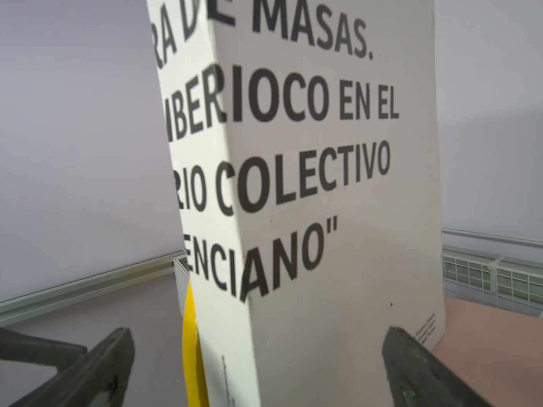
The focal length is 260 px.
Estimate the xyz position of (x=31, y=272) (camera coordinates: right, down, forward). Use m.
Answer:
(-0.351, 0.095, 0.365)

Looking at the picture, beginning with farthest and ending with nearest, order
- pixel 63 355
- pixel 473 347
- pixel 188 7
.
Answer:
pixel 473 347
pixel 63 355
pixel 188 7

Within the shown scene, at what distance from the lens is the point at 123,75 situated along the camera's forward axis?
0.423m

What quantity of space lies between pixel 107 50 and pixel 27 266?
335 millimetres

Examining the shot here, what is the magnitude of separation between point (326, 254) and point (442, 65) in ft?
1.201

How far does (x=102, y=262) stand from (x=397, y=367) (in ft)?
1.508

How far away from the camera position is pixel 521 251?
323 millimetres

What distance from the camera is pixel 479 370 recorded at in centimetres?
16.0

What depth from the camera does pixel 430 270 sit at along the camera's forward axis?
0.170 m

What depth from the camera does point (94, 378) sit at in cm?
7.2

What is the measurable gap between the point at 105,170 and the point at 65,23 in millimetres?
215

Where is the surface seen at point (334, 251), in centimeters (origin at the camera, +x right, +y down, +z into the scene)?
(2.4, 1.8, 10.5)

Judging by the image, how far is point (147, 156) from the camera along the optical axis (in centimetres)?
45.3

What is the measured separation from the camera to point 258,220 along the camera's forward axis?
0.079 meters

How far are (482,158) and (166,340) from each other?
560 millimetres

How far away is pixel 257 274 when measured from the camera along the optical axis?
80 millimetres

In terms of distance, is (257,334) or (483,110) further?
(483,110)

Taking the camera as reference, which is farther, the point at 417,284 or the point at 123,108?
the point at 123,108

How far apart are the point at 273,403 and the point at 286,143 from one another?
79 mm

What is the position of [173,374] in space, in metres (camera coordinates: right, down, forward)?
(-0.188, 0.303, 0.496)

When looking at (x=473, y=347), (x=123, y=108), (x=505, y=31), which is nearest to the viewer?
(x=473, y=347)

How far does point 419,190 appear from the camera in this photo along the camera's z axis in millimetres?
155

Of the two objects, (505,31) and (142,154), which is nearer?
(505,31)
